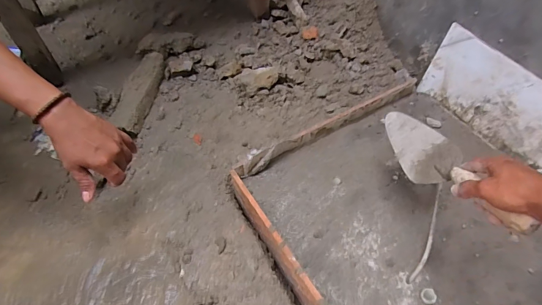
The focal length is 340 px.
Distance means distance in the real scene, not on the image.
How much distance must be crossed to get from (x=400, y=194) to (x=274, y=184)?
0.246 meters

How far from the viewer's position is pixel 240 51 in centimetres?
97.8

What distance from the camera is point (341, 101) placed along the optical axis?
0.859 meters

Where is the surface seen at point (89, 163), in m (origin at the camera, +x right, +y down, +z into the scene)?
(-0.271, 0.017, 0.519)

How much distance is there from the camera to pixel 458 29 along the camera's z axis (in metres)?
0.731

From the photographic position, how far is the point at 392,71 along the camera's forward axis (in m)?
0.899

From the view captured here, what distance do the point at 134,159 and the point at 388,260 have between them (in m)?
0.548

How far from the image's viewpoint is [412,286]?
536 millimetres

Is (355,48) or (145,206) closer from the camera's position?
(145,206)

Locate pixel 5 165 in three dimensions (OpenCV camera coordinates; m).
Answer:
(-0.556, 0.027, 0.731)

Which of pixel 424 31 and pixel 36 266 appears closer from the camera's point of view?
pixel 36 266

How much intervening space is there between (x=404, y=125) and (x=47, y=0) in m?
1.194

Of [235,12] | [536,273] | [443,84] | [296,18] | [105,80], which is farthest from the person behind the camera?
[235,12]

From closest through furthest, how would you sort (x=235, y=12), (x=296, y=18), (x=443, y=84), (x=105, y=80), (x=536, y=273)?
(x=536, y=273) < (x=443, y=84) < (x=105, y=80) < (x=296, y=18) < (x=235, y=12)

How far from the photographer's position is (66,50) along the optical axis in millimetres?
984

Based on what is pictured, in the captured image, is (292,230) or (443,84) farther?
(443,84)

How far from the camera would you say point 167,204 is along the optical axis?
675 millimetres

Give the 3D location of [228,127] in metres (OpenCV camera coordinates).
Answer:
(-0.100, -0.058, 0.811)

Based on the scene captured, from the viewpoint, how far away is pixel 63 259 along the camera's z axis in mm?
604

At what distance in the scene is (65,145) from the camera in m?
0.508

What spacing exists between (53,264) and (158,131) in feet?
1.093

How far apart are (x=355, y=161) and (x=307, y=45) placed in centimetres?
42.2

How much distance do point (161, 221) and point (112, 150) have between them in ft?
0.589
